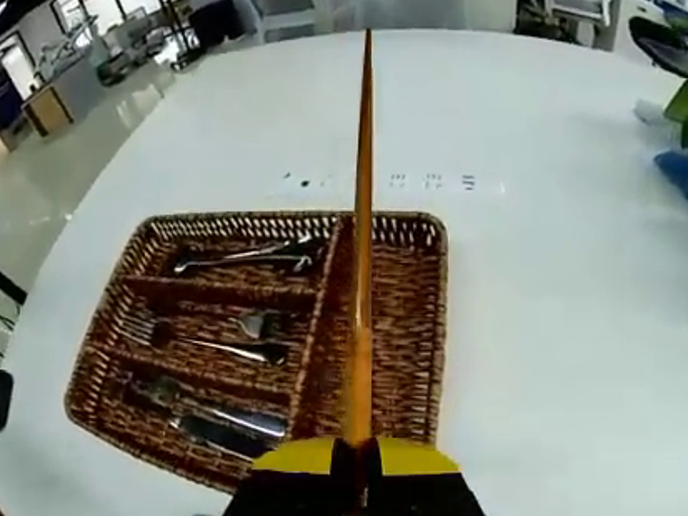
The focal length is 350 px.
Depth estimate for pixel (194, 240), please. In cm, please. Approximately 39.8 cm.
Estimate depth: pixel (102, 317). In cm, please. Approximately 32.3 cm.
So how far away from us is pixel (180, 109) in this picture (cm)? Approximately 67.7 cm.
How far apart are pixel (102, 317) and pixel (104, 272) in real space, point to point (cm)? Approximately 13.5 cm.
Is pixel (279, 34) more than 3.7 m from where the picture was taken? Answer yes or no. No.
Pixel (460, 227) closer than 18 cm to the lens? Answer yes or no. No.
